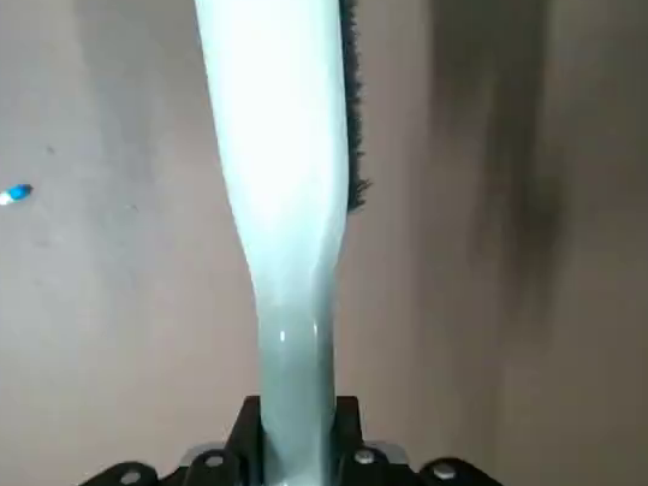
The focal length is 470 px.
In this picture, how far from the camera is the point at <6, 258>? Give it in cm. Roughly 31.7 cm.
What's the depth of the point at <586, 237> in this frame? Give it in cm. Roughly 29.1 cm.
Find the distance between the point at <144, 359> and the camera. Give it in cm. Roughly 33.3 cm.
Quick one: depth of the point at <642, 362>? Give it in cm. Roughly 31.3 cm.
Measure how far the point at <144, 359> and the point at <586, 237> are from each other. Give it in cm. Roughly 31.0 cm.
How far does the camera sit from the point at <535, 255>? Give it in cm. Roughly 29.6 cm.
